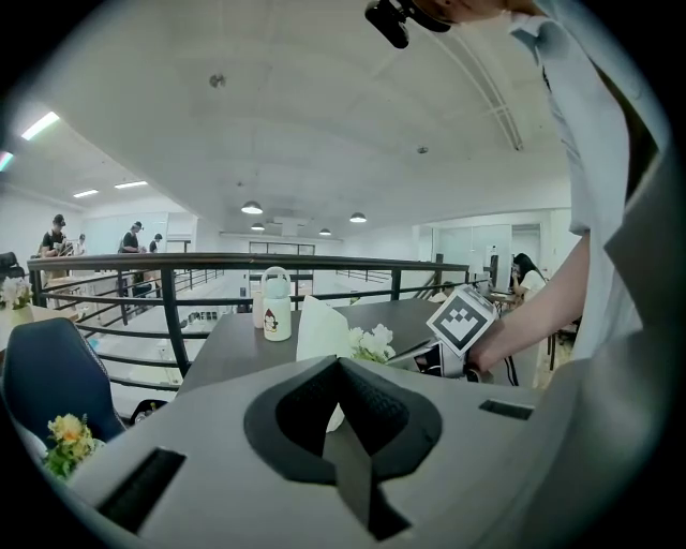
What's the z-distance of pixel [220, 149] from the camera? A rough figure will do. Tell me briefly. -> I'd estimate 2.5 metres.
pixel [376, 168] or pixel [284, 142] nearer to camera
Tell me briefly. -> The nearer one is pixel [284, 142].
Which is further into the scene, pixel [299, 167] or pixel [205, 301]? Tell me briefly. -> Pixel [299, 167] is deeper.
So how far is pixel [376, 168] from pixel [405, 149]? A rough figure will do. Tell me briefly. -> I get 1.0 metres.
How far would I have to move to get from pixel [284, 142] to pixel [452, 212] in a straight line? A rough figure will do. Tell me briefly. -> Around 4.5 metres.
